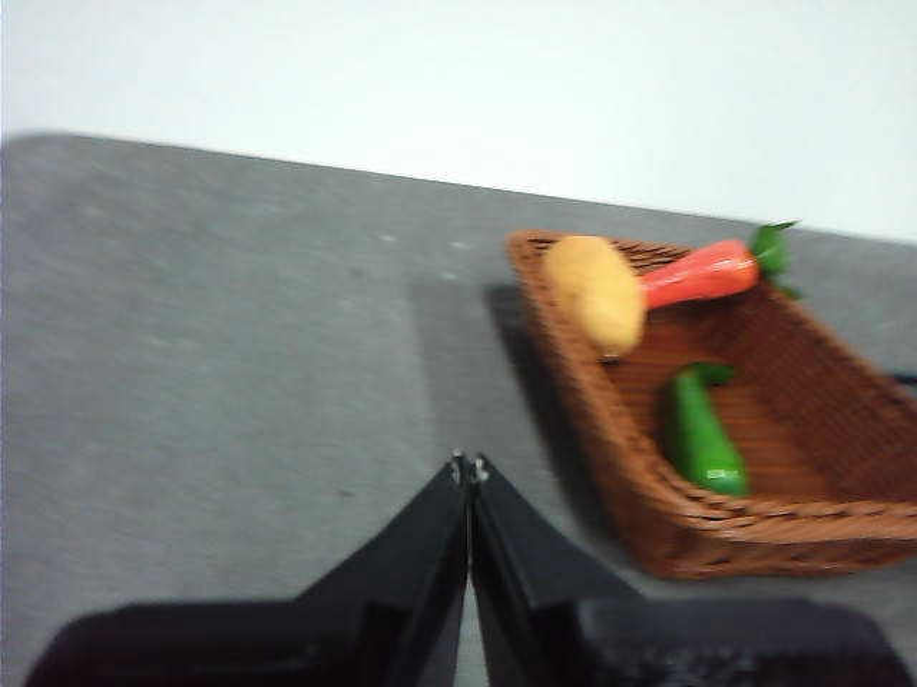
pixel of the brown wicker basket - <674, 531>
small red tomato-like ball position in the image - not in this picture
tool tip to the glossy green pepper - 8.9 in
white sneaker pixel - no white sneaker in this image
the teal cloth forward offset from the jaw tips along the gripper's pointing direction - no teal cloth in this image
